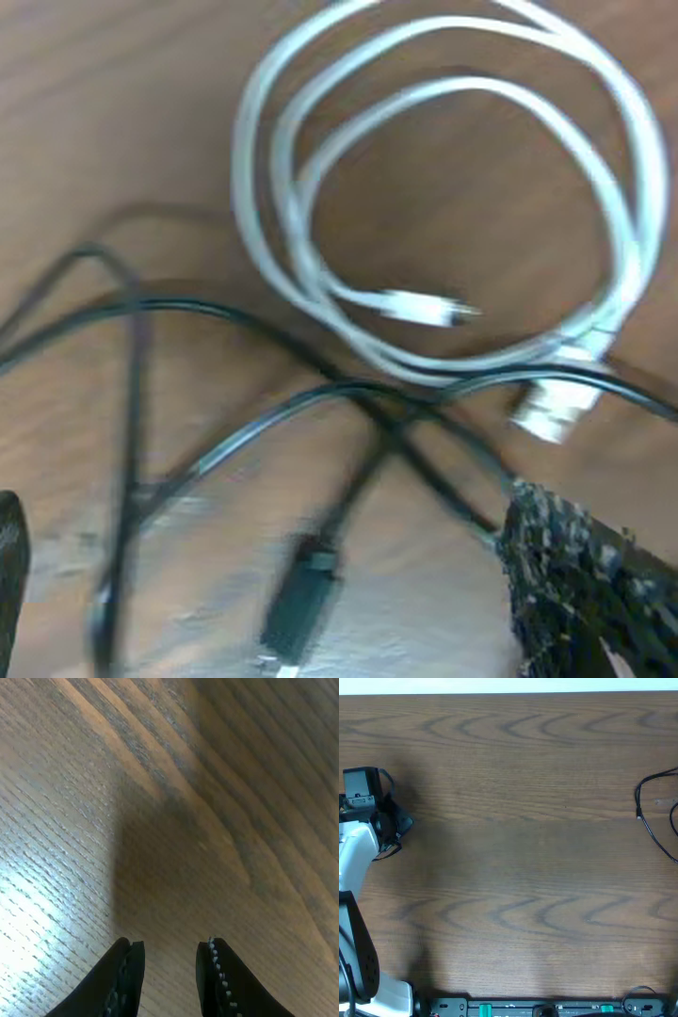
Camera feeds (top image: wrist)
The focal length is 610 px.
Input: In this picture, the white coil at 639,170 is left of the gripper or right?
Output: right
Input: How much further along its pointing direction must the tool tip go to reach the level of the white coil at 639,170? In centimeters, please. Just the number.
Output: 11.7
